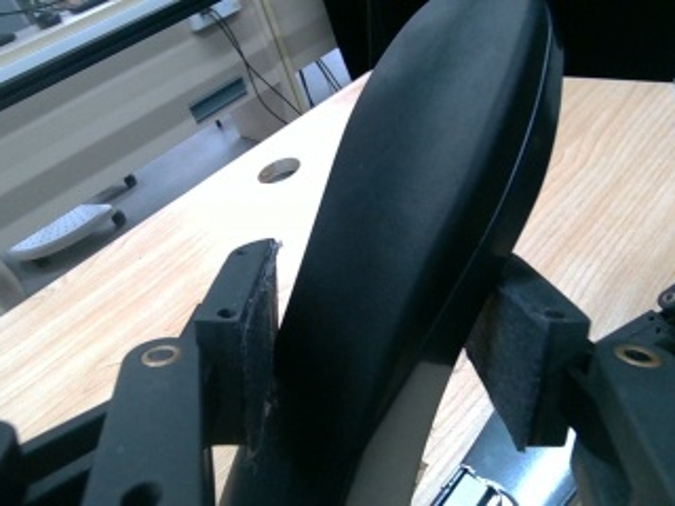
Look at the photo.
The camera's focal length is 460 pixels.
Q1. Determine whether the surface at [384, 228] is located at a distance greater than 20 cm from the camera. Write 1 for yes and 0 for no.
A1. 0

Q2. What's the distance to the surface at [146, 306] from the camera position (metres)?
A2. 0.382 m

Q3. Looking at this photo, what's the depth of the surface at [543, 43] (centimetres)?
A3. 7.1 cm

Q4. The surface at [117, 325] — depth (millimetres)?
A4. 375 mm

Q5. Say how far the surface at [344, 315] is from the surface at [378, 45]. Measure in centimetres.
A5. 142.4 cm

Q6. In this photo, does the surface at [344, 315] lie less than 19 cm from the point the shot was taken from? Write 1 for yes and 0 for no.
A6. 1

